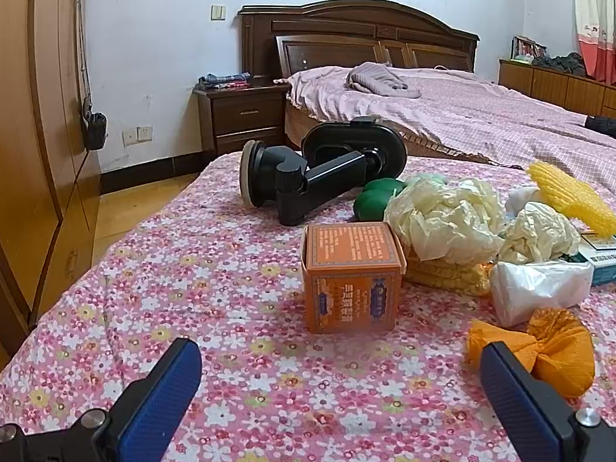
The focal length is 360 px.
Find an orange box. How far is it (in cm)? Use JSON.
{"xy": [350, 277], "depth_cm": 17.3}
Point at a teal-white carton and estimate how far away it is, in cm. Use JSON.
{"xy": [613, 255], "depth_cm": 22.7}
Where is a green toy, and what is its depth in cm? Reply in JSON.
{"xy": [375, 200], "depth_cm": 29.1}
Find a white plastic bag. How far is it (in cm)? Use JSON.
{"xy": [539, 288], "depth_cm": 18.6}
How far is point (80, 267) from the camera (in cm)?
88.7
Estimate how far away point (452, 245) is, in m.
0.187
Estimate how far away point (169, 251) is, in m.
0.251
